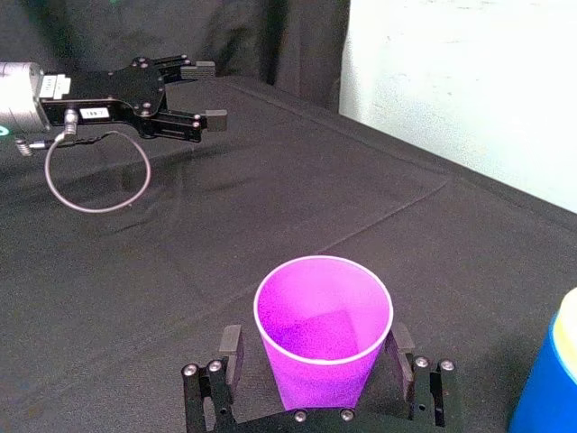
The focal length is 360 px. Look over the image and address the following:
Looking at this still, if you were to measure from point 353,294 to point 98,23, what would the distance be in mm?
731

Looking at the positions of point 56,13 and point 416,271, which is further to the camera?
point 56,13

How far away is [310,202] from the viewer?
1.238 ft

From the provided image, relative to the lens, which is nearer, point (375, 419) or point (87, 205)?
point (375, 419)

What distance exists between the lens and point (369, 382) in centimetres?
21.7

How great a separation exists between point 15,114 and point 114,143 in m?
0.238

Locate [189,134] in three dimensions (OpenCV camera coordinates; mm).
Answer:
(-90, -77, 310)

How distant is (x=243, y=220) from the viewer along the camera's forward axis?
0.354 meters

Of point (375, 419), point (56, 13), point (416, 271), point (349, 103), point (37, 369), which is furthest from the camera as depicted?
point (349, 103)

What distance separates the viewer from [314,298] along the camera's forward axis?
0.202m

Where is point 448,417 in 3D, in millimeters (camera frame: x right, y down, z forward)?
(59, 73, 132)

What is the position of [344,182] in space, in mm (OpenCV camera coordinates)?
(61, -45, 408)

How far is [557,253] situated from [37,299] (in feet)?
1.419

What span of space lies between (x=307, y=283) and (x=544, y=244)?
0.808 feet

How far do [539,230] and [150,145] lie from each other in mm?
480

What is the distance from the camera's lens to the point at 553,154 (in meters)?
0.575

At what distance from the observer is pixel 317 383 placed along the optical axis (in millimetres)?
150

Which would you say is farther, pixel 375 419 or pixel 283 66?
pixel 283 66

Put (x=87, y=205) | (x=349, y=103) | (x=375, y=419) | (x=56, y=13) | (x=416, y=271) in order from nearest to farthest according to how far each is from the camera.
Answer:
(x=375, y=419) → (x=416, y=271) → (x=87, y=205) → (x=56, y=13) → (x=349, y=103)

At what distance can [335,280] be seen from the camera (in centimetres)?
19.3

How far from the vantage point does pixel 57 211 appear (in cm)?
37.4

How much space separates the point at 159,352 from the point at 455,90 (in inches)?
27.07

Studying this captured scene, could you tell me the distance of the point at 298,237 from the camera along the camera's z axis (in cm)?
33.1
